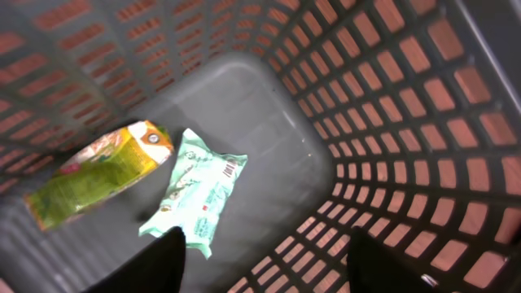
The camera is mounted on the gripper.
> Mirror this picture across its horizontal midline: is the basket at pixel <359, 90> now left or right of centre?
Right
> To nudge the green wipes packet at pixel <207, 171> with the gripper, which way should the gripper head, right or left, from the camera's view?
Left
